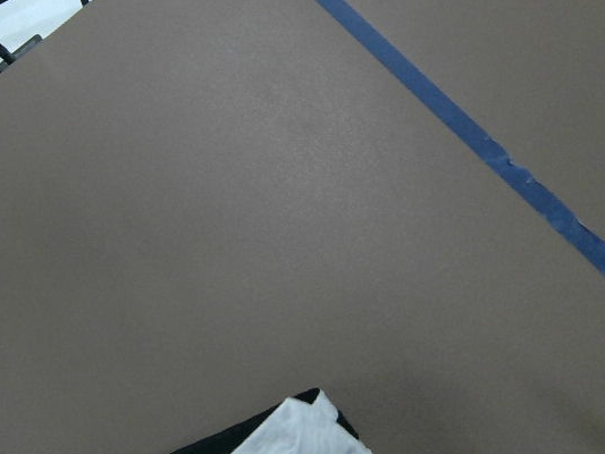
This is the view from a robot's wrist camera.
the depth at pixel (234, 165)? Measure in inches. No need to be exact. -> 10
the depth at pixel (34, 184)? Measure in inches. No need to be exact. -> 11
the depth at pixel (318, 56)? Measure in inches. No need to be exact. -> 10
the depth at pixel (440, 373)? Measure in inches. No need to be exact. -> 8
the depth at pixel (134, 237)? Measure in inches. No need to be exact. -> 10
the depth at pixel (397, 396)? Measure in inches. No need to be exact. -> 8
